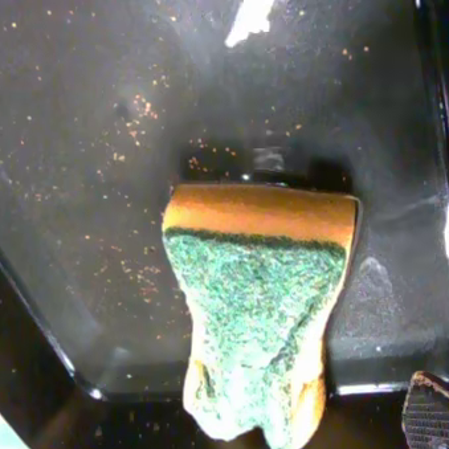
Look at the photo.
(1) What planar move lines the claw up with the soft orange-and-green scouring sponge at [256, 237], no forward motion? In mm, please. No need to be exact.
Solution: 16 mm right, then 21 mm up
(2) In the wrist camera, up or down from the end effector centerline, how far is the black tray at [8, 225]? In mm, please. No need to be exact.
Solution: 2 mm up
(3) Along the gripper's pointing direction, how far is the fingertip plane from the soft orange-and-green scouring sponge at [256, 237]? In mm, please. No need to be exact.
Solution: 38 mm
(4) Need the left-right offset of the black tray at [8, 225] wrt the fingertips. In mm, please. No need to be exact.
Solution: 78 mm left
